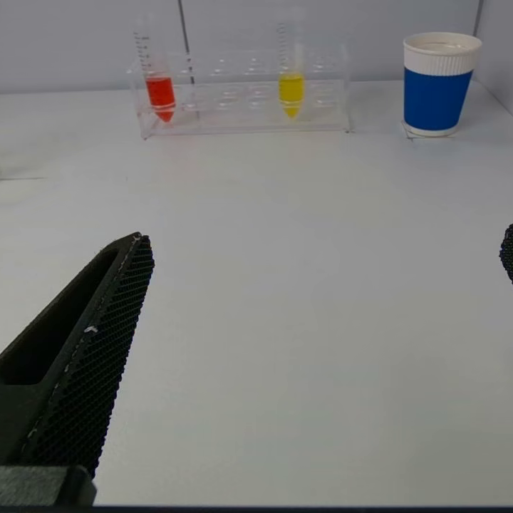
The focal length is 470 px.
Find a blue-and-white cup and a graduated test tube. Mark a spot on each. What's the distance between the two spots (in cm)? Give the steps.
Blue-and-white cup: at (441, 52), depth: about 44.3 cm
Graduated test tube: at (159, 93), depth: about 50.7 cm
Gap across the image: about 28.8 cm
Depth gap = 50.7 - 44.3 = 6.4 cm
Straight-line distance = sqrt(gap across the image^2 + depth gap^2) = sqrt(28.8^2 + 6.4^2) = 29.5 cm
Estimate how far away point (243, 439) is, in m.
0.234
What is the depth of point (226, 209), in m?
0.405
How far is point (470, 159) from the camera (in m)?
0.461
